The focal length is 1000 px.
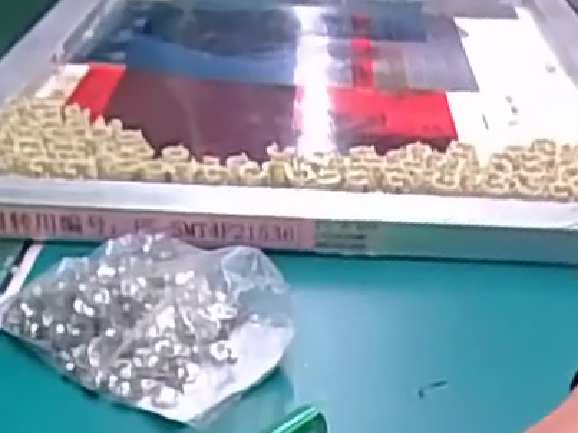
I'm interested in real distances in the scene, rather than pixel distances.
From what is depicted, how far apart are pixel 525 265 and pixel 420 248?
5.1 centimetres

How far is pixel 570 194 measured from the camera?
490 millimetres

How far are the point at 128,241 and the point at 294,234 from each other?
0.076 meters

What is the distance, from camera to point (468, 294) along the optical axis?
475 millimetres

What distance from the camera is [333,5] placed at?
33.21 inches

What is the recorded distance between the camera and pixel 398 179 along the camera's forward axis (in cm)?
50.0

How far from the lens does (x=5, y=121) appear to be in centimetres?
53.8

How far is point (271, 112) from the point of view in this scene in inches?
25.25

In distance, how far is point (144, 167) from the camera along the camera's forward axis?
50.2 centimetres

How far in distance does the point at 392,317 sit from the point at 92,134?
185 millimetres

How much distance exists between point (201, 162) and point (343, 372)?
0.126 meters

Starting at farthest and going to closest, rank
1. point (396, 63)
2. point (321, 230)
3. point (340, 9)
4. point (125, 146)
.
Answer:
point (340, 9), point (396, 63), point (125, 146), point (321, 230)

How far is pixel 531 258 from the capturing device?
1.538 feet

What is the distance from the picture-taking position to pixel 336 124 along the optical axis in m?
0.614

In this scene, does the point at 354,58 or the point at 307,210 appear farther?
the point at 354,58

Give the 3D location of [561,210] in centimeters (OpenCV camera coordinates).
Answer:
(13.2, -0.3, 47.7)

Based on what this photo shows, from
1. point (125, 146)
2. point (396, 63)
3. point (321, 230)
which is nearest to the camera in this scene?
point (321, 230)

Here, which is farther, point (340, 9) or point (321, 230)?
point (340, 9)

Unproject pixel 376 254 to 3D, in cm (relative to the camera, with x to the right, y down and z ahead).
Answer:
(4.2, 1.8, 47.2)

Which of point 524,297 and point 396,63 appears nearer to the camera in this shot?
point 524,297

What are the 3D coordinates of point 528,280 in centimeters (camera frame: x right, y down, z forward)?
(11.5, 3.0, 47.1)

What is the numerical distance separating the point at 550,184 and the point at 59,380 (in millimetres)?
261

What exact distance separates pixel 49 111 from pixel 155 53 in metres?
0.159
